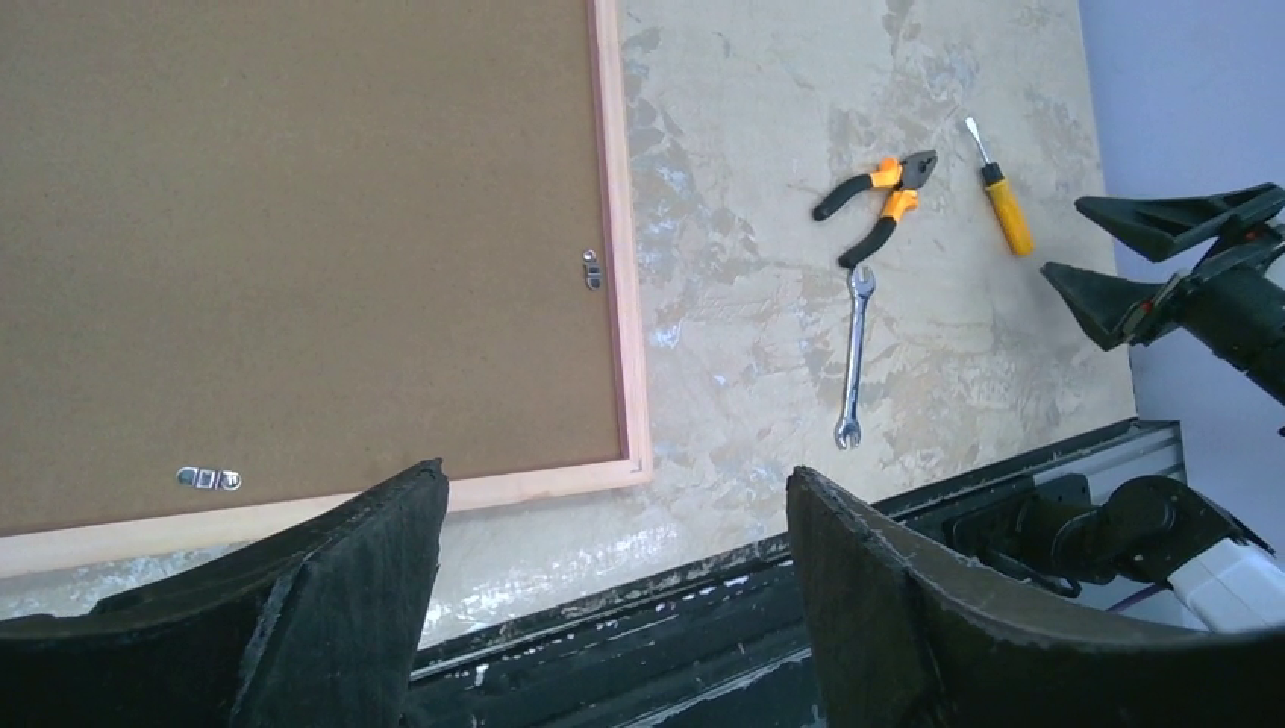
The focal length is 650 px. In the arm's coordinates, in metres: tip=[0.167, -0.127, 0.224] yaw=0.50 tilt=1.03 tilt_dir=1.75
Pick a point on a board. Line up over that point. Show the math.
Board: pixel (303, 228)
Where the gripper would land: (441, 455)
Gap right in the image ≈ -0.067 m
Gap up in the image ≈ 0.105 m
Image right, in the arm's axes = (cos(yaw), sin(yaw)) = (cos(0.50), sin(0.50)) = (0.878, 0.479)
Image up, in the arm's axes = (-sin(yaw), cos(yaw)) = (-0.479, 0.878)
Move = gap right × image right + gap up × image up = -0.067 × (0.878, 0.479) + 0.105 × (-0.479, 0.878) = (-0.109, 0.060) m
Goal = tip + move = (0.167, -0.127) + (-0.109, 0.060) = (0.058, -0.067) m
Length of the move = √((-0.109)² + 0.060²) = 0.124 m
Lined up before moving (within 0.02 m)? 0.124 ≥ 0.02, so no
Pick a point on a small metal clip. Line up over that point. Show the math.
Small metal clip: pixel (594, 270)
Where the gripper would land: (441, 455)
Gap right in the image ≈ 0.084 m
Gap up in the image ≈ 0.107 m
Image right, in the arm's axes = (cos(yaw), sin(yaw)) = (cos(0.50), sin(0.50)) = (0.878, 0.479)
Image up, in the arm's axes = (-sin(yaw), cos(yaw)) = (-0.479, 0.878)
Move = gap right × image right + gap up × image up = 0.084 × (0.878, 0.479) + 0.107 × (-0.479, 0.878) = (0.022, 0.134) m
Goal = tip + move = (0.167, -0.127) + (0.022, 0.134) = (0.189, 0.007) m
Length of the move = √(0.022² + 0.134²) = 0.136 m
Lined up before moving (within 0.02 m)? 0.136 ≥ 0.02, so no
